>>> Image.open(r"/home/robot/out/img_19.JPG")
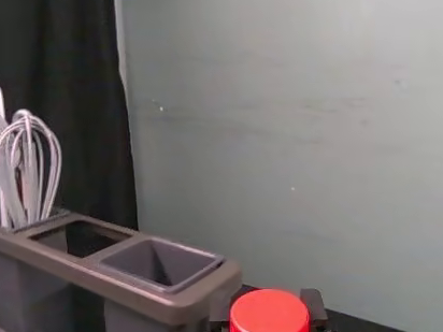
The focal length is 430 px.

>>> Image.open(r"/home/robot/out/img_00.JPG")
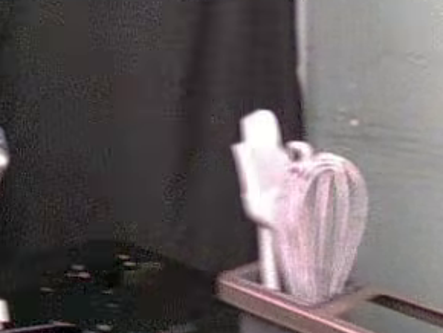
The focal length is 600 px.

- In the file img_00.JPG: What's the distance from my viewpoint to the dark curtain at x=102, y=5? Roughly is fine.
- Close to 865 millimetres.
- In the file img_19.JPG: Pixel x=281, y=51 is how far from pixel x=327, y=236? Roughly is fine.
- I'd say 355 millimetres.
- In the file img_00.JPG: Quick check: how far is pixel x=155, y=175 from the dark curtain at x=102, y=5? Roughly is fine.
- Best guess: 262 millimetres.
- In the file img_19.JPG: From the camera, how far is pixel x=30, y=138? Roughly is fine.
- About 319 millimetres from the camera.
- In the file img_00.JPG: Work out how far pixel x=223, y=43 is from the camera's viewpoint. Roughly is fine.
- The depth is 954 millimetres.
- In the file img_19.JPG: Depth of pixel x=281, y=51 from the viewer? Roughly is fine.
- 763 millimetres from the camera.
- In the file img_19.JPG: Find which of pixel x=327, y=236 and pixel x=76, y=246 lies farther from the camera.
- Pixel x=327, y=236 is farther.
